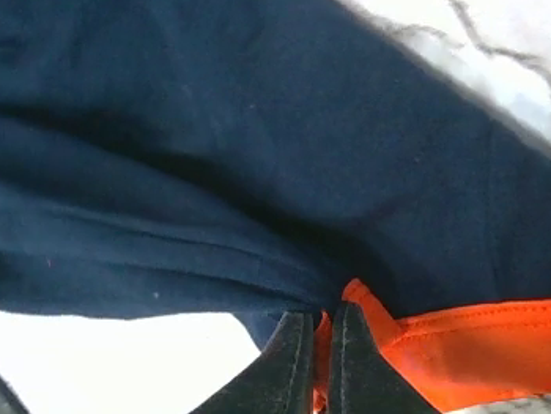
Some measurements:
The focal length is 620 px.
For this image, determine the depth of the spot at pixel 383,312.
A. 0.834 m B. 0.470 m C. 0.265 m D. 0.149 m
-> D
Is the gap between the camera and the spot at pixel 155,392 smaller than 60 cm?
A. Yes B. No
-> A
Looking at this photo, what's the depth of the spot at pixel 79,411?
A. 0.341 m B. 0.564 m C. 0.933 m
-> A
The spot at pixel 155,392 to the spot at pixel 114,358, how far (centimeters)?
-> 2.6 cm
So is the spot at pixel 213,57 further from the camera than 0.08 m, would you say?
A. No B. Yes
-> B
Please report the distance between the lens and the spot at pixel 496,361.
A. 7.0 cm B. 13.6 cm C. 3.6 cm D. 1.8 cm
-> B
